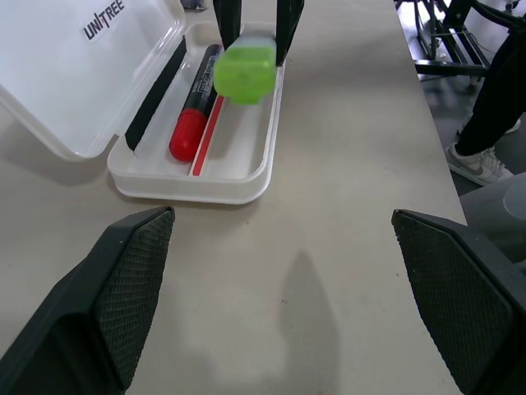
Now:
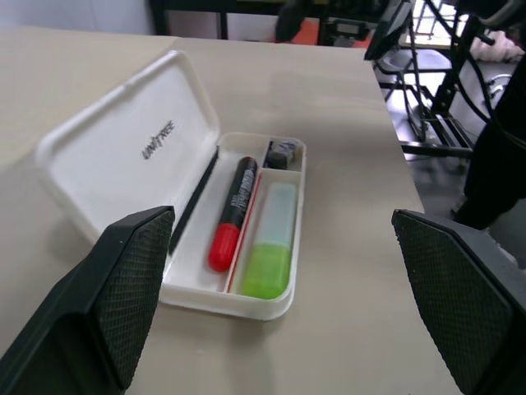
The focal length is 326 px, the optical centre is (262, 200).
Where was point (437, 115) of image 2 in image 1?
[450, 29]
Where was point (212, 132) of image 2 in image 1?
[177, 22]
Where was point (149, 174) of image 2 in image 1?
[95, 59]
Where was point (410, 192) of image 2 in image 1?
[410, 86]
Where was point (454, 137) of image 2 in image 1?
[467, 53]
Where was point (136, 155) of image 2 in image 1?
[76, 35]
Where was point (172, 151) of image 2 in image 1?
[126, 37]
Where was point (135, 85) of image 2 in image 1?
out of view
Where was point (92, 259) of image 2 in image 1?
on the gripper
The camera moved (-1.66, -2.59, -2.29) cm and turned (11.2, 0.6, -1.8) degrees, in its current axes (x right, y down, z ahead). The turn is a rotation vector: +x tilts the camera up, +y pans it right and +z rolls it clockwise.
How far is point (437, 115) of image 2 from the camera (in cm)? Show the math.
Same point in image 1: (450, 29)
Lens distortion: small
Corrected for the turn = (450, 29) rotated by (-11.2, -0.6, 1.8) degrees = (436, 110)
Disparity in y = 110 - 115 = -5 px, too small to triangulate
Estimated depth ≈ 139.7 cm
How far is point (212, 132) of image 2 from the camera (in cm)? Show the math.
Same point in image 1: (177, 22)
Lens distortion: small
Corrected for the turn = (177, 22) rotated by (-11.2, -0.6, 1.8) degrees = (185, 95)
Disparity in y = 95 - 132 = -37 px
Pixels from centre = 95 - 200 = -105 px
Depth = (focal length · move down - pixels from centre · move ahead) / disparity = (326 · (-2.59) - (-105) · (-2.29)) / (-37) = (-844.34 - 240.45) / (-37) = -1084.79 / (-37) = 29.3 cm
